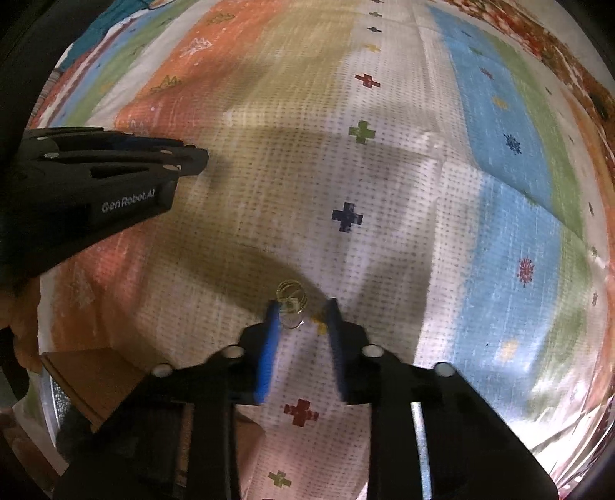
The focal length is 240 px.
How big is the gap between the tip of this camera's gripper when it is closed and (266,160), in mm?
95

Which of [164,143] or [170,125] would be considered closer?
[164,143]

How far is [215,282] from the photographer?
4.99 inches

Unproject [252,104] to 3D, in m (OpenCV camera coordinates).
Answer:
(-0.038, -0.105, 0.142)

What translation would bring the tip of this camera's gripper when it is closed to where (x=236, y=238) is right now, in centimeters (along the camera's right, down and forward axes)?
(-4.1, -4.4, 0.0)

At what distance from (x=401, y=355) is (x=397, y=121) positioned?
144 mm

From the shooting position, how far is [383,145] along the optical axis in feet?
0.43

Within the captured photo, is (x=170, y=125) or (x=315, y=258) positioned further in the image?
(x=170, y=125)

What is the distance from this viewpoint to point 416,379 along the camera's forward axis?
0.212 ft

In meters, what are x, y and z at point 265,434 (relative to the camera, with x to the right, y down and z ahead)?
(-0.025, 0.111, 0.111)

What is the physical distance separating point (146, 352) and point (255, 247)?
105 mm

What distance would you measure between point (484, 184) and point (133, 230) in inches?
9.63

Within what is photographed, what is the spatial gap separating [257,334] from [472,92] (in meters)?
0.26

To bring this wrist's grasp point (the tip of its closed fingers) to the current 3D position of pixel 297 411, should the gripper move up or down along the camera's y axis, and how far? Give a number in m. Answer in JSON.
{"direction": "down", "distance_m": 0.054}

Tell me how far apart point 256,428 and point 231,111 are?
0.687 ft

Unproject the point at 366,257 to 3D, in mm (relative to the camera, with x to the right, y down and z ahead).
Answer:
(31, 3, 123)

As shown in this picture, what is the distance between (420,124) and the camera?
132mm

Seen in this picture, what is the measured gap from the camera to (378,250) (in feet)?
0.40

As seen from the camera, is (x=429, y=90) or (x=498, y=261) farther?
(x=429, y=90)

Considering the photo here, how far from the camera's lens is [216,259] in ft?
0.42

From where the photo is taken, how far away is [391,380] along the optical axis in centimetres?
6.2

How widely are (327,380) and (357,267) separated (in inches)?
2.52

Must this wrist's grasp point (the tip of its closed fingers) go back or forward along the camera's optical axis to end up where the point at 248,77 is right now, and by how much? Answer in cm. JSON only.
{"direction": "forward", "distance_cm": 2.0}

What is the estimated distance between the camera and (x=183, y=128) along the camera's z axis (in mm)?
144

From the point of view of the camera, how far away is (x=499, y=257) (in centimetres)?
11.7
